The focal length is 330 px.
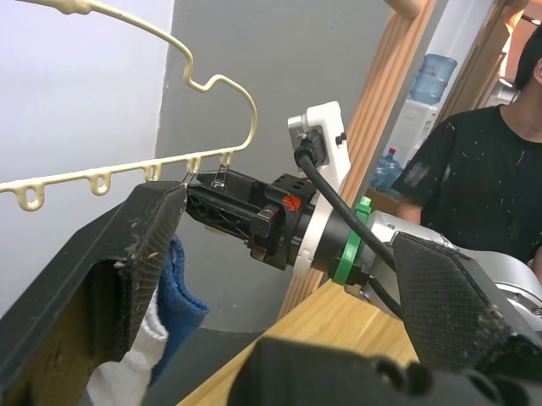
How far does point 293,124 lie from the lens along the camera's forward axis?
0.201 meters

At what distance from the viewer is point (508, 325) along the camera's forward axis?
0.062 m

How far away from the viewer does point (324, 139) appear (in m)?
0.199

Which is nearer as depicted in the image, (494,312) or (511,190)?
(494,312)

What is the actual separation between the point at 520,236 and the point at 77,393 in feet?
3.526

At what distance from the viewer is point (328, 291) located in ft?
1.798

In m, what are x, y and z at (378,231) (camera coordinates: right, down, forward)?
(0.067, 0.017, 0.207)

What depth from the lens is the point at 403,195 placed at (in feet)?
3.017

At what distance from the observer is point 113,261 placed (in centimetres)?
6.2

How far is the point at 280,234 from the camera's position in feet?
0.721

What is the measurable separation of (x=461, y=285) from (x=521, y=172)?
99.9 cm

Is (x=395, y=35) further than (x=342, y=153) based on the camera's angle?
Yes

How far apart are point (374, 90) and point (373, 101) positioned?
2.3 centimetres

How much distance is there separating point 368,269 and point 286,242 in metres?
0.055

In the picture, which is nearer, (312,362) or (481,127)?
(312,362)

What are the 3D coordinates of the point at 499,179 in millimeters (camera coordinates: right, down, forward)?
(602, -63, 869)

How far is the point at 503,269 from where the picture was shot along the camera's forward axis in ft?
0.659
